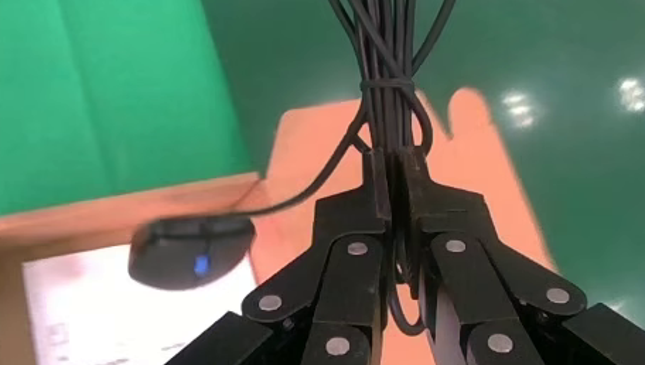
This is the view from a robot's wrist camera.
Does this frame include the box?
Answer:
yes
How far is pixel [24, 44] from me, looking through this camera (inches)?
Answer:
17.7 inches
